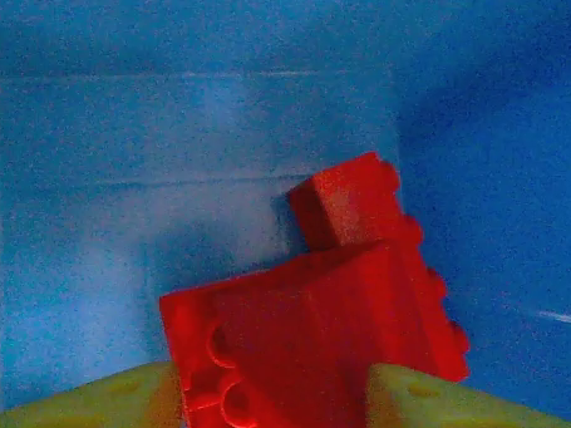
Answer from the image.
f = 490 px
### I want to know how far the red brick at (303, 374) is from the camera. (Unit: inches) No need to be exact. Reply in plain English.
In camera coordinates, the red brick at (303, 374) has a depth of 4in.

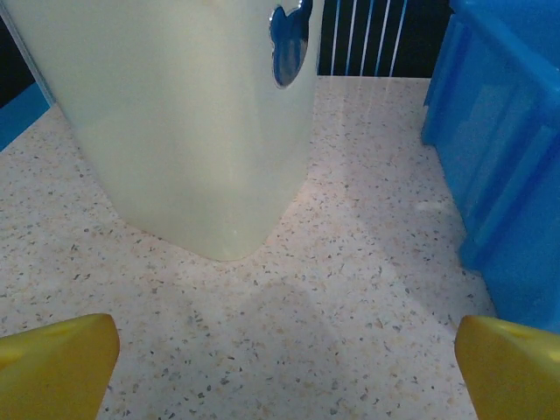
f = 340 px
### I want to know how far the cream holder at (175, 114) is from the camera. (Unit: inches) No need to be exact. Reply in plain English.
In camera coordinates, the cream holder at (175, 114) has a depth of 6in.

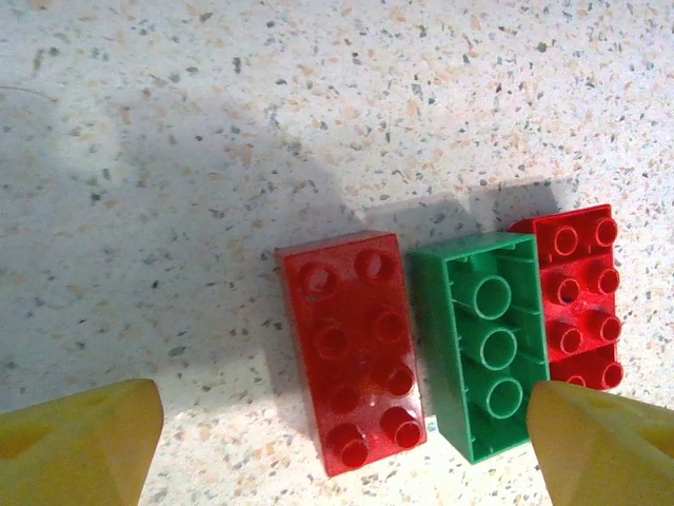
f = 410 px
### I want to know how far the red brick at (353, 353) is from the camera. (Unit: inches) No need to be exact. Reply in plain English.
In camera coordinates, the red brick at (353, 353) has a depth of 4in.

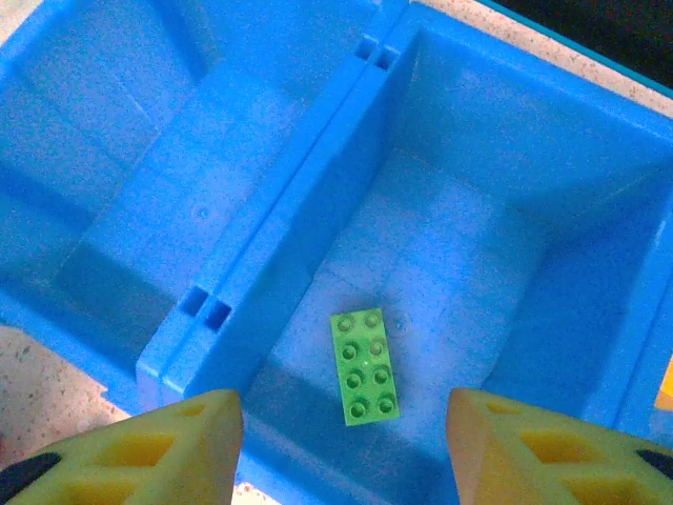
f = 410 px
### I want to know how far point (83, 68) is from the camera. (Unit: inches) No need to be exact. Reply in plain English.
In camera coordinates, point (83, 68) has a depth of 9in.

